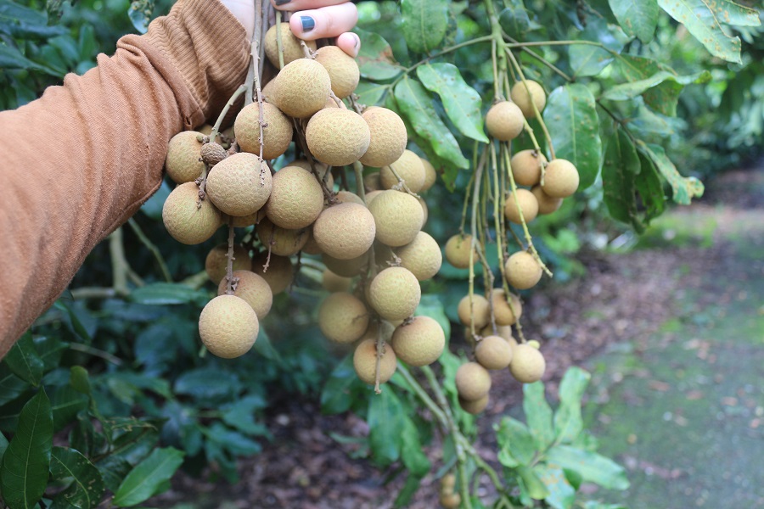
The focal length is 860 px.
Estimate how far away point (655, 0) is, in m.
0.447
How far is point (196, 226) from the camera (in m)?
0.371
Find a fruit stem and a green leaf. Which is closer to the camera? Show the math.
Fruit stem: pixel (230, 259), depth ≈ 38.0 cm
Green leaf: pixel (575, 130), depth ≈ 48.7 cm
Compare the depths: 38.0 < 48.7
Closer: fruit stem
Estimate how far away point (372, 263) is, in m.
0.420
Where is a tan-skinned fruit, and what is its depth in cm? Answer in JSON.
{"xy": [239, 184], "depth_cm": 35.4}
